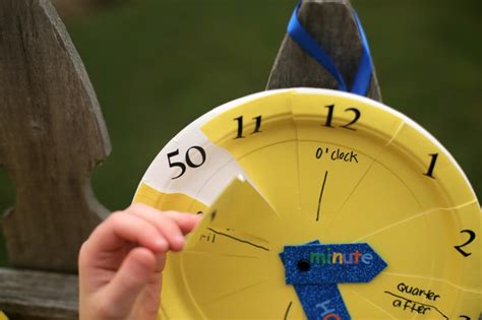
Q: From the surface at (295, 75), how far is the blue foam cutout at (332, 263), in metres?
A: 0.136
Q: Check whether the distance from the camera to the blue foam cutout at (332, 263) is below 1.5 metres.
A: yes
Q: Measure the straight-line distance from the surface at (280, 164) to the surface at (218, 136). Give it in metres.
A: 0.045
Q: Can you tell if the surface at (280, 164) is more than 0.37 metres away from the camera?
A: yes
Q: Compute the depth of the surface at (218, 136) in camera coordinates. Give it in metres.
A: 0.611
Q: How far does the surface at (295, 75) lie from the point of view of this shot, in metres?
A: 0.665
